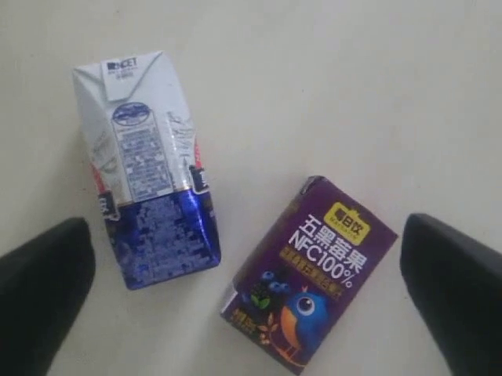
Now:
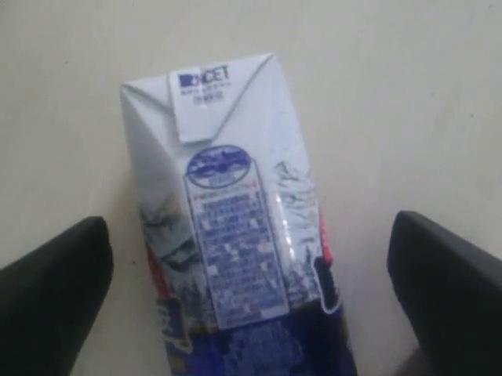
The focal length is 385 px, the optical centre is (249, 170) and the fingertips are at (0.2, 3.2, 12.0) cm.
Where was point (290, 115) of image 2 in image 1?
[176, 86]
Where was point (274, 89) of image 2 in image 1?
[164, 71]
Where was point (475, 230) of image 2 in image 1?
[303, 160]
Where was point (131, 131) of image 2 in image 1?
[79, 95]
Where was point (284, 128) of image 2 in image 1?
[170, 93]
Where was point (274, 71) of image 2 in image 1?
[164, 61]
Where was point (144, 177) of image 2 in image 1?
[88, 122]
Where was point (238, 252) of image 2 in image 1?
[143, 160]
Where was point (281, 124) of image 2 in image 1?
[169, 91]
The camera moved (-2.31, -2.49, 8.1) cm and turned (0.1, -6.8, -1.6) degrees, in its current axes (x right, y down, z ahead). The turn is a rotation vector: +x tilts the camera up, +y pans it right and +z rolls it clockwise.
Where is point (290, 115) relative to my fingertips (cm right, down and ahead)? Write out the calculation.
Same point in image 1: (176, 86)
Lens distortion: small
Corrected for the turn = (176, 86) rotated by (-0.1, 6.8, 1.6) degrees = (225, 87)
Shift in x = 225 - 290 = -65 px
Pixels from centre = 225 - 249 = -24 px
Depth = (focal length · move right - pixels from centre · move ahead) / shift = (385 · (-2.31) - (-24) · 8.1) / (-65) = (-889.35 - (-194.4)) / (-65) = -694.95 / (-65) = 10.7 cm
Right of the camera = (x - centre x) · depth / focal length = (290 - 249) · 10.7 / 385 = 1.1 cm
Down from the camera = (y - centre y) · depth / focal length = (115 - 170) · 10.7 / 385 = -1.5 cm
Offset = (right, down, depth) - fingertips = (1.1, -1.5, 10.7) - (0.2, 3.2, 12.0) = (0.9, -4.7, -1.3) cm
Between the fingers? no
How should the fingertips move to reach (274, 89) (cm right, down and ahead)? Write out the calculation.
Same point in image 1: (164, 71)
Lens distortion: small
Corrected for the turn = (164, 71) rotated by (-0.1, 6.8, 1.6) degrees = (214, 72)
Shift in x = 214 - 274 = -60 px
Pixels from centre = 214 - 249 = -35 px
Depth = (focal length · move right - pixels from centre · move ahead) / shift = (385 · (-2.31) - (-35) · 8.1) / (-60) = (-889.35 - (-283.5)) / (-60) = -605.85 / (-60) = 10.1 cm
Right of the camera = (x - centre x) · depth / focal length = (274 - 249) · 10.1 / 385 = 0.7 cm
Down from the camera = (y - centre y) · depth / focal length = (89 - 170) · 10.1 / 385 = -2.1 cm
Offset = (right, down, depth) - fingertips = (0.7, -2.1, 10.1) - (0.2, 3.2, 12.0) = (0.5, -5.3, -1.9) cm
Between the fingers? no
